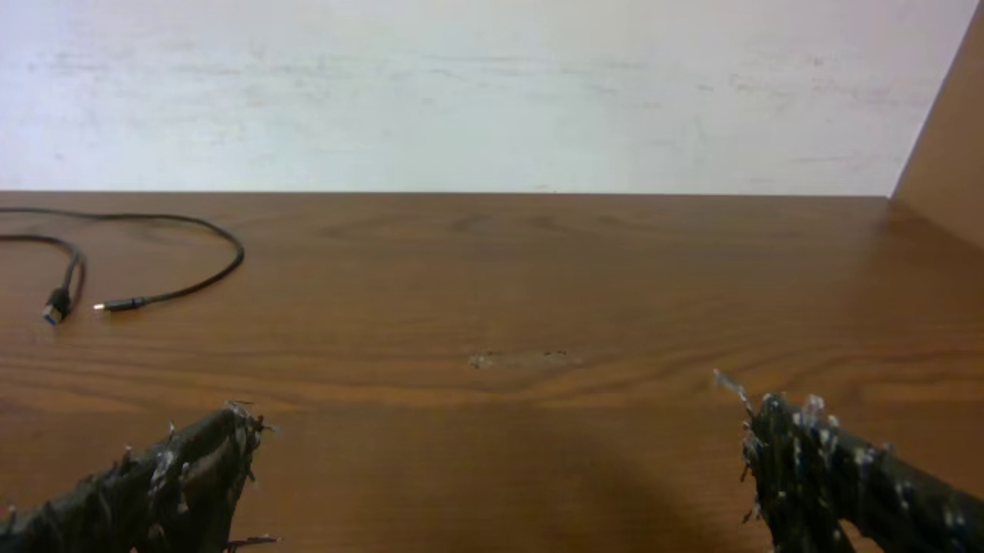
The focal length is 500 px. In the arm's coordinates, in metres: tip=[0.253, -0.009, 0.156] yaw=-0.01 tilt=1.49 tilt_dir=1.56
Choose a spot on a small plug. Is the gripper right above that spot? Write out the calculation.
Small plug: at (59, 301)
Where the gripper would land: below the image
Offset right in the image ≈ -0.340 m
Offset up in the image ≈ 0.259 m
Image right, in the arm's axes = (cos(yaw), sin(yaw)) = (cos(-0.01), sin(-0.01)) = (1.000, -0.010)
Image up, in the arm's axes = (-sin(yaw), cos(yaw)) = (0.010, 1.000)
Move = offset right · image right + offset up · image up = -0.340 · (1.000, -0.010) + 0.259 · (0.010, 1.000) = (-0.337, 0.262) m
New position = tip + move = (0.253, -0.009) + (-0.337, 0.262) = (-0.084, 0.253) m
Length of the move = √((-0.337)² + 0.262²) = 0.427 m
Lined up (within 0.02 m)? 0.427 ≥ 0.02, so no
